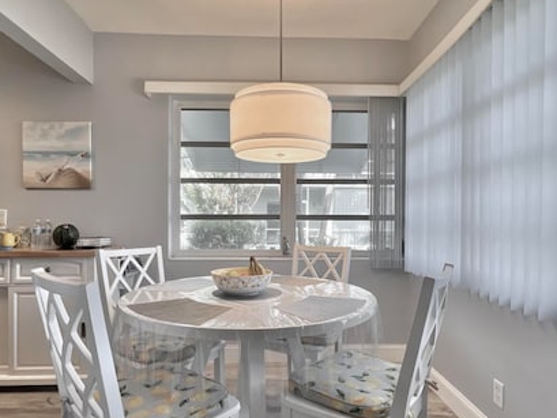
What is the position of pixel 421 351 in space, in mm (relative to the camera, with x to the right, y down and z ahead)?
(441, 443, 1238)

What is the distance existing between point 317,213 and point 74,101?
82.4 inches

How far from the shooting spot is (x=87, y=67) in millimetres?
3118

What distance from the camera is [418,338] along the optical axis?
121 cm

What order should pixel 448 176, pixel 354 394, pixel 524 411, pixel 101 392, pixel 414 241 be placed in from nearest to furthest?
pixel 101 392 → pixel 354 394 → pixel 524 411 → pixel 448 176 → pixel 414 241

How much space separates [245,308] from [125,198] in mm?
2051

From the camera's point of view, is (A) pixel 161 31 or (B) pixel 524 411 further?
(A) pixel 161 31

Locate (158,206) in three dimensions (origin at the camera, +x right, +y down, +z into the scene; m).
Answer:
(-0.94, -0.01, 3.24)

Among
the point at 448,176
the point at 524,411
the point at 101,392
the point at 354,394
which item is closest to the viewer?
the point at 101,392

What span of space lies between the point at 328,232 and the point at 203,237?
40.5 inches

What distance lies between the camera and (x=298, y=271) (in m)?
3.03

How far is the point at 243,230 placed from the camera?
3355 millimetres

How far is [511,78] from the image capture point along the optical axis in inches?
69.3

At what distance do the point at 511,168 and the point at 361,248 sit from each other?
1702 mm

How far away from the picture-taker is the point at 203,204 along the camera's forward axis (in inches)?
132

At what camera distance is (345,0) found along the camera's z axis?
274cm

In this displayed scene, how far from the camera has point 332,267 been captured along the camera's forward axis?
8.32 feet

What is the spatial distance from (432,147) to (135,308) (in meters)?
2.03

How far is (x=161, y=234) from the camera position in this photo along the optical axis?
3.23 metres

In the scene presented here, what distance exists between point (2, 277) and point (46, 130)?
1.16m

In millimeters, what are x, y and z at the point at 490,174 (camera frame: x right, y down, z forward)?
(997, -156, 1920)

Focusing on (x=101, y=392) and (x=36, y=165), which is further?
(x=36, y=165)

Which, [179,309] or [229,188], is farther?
[229,188]
